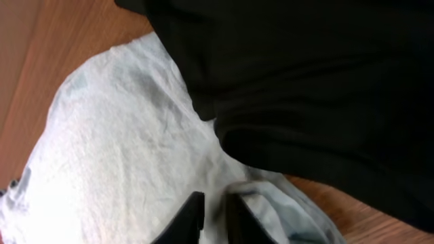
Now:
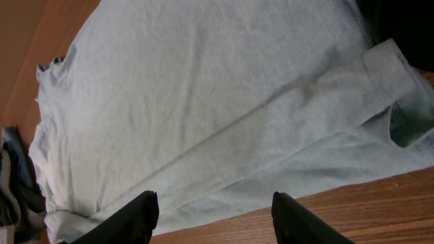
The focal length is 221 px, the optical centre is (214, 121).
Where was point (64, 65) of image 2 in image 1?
[20, 187]
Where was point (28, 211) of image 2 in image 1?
out of view
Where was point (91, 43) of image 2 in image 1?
[42, 164]
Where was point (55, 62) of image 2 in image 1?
[12, 185]
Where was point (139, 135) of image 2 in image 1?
out of view
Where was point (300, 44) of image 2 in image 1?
[199, 156]
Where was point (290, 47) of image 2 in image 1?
[192, 159]
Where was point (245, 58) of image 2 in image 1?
[162, 171]
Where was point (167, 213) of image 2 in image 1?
out of view
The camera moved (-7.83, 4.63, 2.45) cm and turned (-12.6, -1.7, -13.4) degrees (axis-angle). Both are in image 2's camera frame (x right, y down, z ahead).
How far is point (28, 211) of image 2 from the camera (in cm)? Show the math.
Match in image 1: out of view, so can't triangulate
Estimated depth ≈ 51.8 cm
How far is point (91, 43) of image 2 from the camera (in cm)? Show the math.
Match in image 1: (42, 164)
Lens distortion: small
Without the rotation = (42, 164) rotated by (12.6, 1.7, 13.4) degrees = (52, 76)
Disparity in x = 52 - 91 = -39 px
Pixels from centre = 52 - 214 = -162 px
Depth = (focal length * move right - pixels from centre * move ahead) / disparity = (221 * (-7.83) - (-162) * 2.45) / (-39) = (-1730.43 - (-396.9)) / (-39) = -1333.53 / (-39) = 34.2 cm
